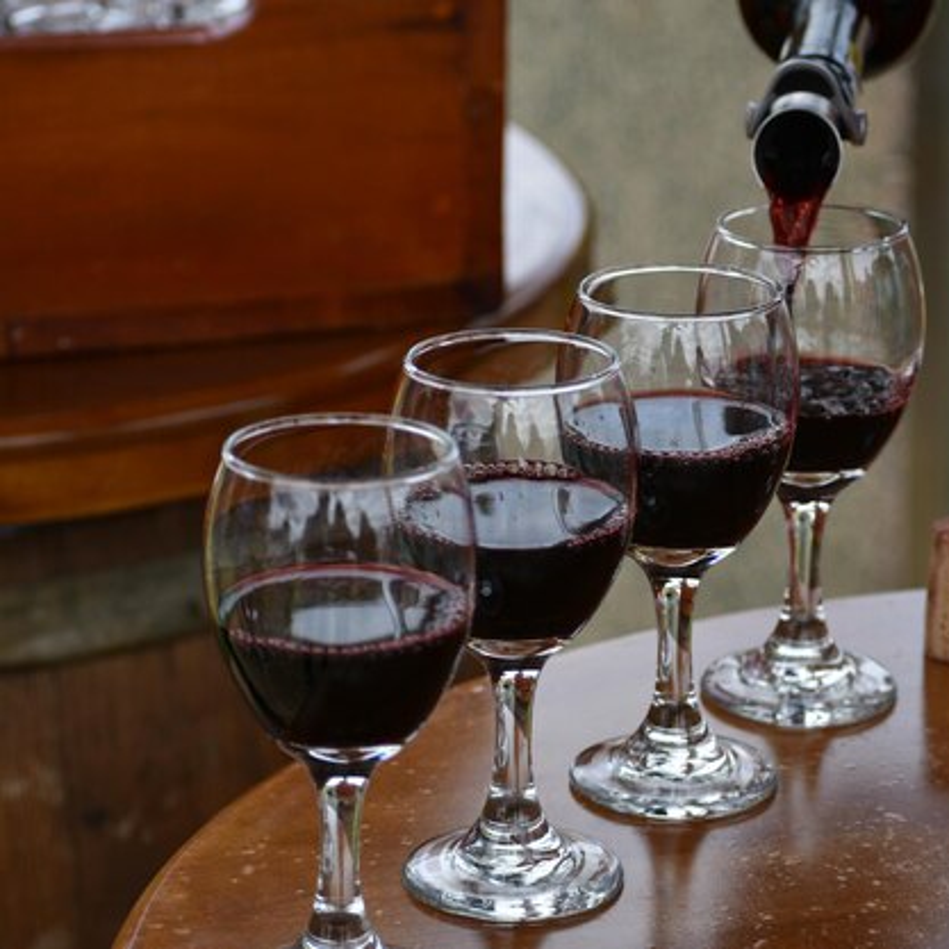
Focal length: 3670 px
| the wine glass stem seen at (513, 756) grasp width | 1.1 cm |
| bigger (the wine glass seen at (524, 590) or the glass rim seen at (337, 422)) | The wine glass |
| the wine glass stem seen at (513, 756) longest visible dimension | 5.0 cm |
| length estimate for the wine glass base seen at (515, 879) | 6.0 cm |
